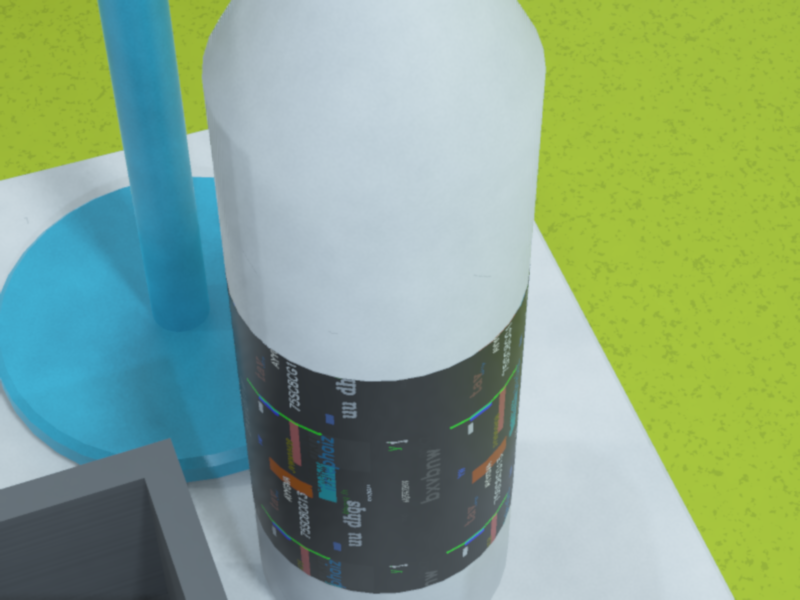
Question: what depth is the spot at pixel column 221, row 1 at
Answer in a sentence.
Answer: The spot at pixel column 221, row 1 is at a depth of 223 cm.

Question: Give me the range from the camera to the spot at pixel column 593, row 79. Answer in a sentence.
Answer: The spot at pixel column 593, row 79 lies at roughly 214 cm from the camera.

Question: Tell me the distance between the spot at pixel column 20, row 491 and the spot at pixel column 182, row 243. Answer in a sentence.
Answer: The spot at pixel column 20, row 491 and the spot at pixel column 182, row 243 sit about 12 cm from each other.

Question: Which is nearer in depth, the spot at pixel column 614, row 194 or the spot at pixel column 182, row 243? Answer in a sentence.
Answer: Between the spot at pixel column 614, row 194 and the spot at pixel column 182, row 243, the one more in the foreground is the spot at pixel column 182, row 243.

